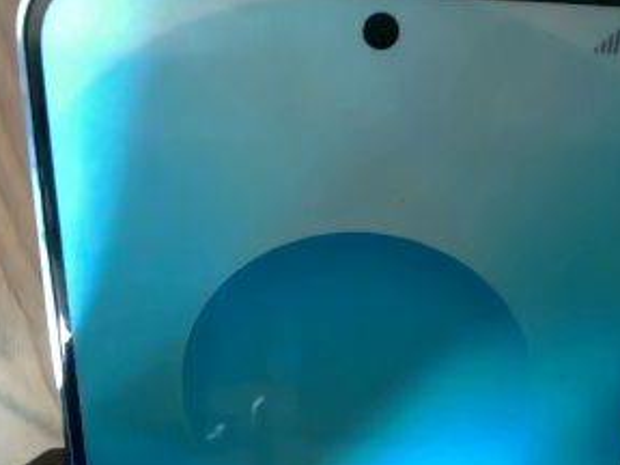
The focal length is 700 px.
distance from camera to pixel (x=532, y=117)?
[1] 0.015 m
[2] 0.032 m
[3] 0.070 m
[3] 0.070 m
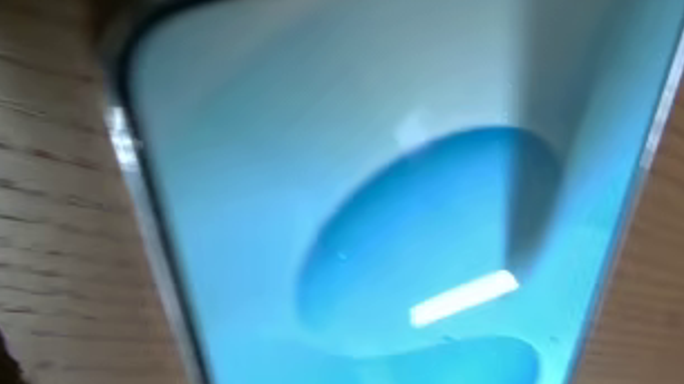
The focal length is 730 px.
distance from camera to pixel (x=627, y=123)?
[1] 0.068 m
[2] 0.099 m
[2] 0.099 m
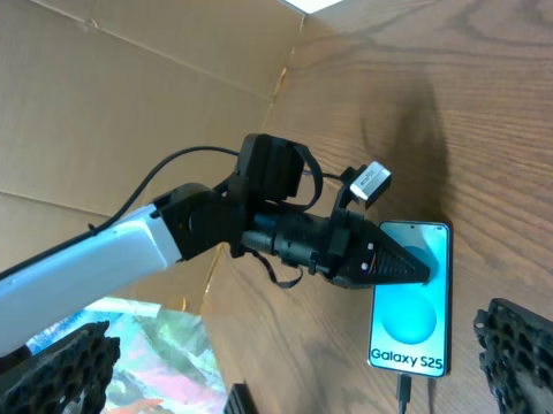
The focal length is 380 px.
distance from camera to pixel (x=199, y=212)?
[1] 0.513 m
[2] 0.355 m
[2] 0.355 m
